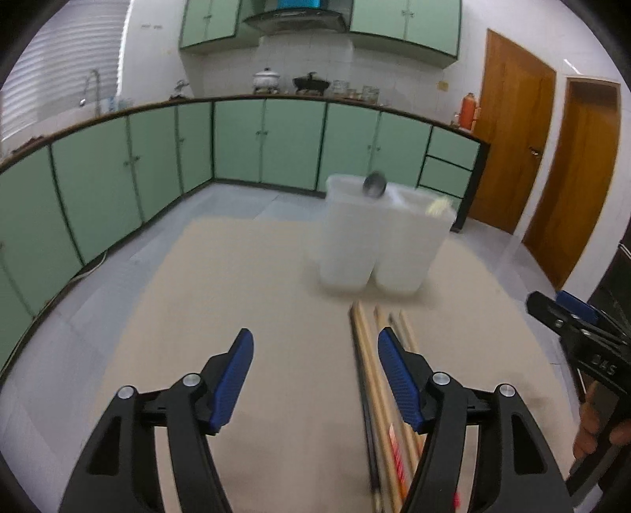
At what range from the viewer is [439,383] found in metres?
0.070

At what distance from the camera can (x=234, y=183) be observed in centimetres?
192.3

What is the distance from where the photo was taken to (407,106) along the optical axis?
1.634 m

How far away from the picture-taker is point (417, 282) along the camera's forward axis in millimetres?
298

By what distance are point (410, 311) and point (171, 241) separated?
131.9 cm

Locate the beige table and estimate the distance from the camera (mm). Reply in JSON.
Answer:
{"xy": [237, 276], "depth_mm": 294}

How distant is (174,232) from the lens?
126.4 cm

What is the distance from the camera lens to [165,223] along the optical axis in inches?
52.23

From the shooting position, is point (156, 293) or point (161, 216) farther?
point (161, 216)

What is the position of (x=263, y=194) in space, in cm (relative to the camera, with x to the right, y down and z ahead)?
(-40.4, -57.6, 179.5)

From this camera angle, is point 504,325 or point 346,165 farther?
point 346,165

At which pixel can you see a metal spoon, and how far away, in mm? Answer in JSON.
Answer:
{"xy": [375, 184], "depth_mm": 269}

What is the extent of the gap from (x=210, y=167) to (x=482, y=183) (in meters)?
2.520

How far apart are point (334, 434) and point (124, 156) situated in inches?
58.46

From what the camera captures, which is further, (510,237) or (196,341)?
(510,237)

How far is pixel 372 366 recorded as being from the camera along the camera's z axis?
0.703 feet

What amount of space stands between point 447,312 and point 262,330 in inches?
9.26

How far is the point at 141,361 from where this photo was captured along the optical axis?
7.10 inches

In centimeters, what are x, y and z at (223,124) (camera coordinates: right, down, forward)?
(-74.2, -115.3, 159.0)
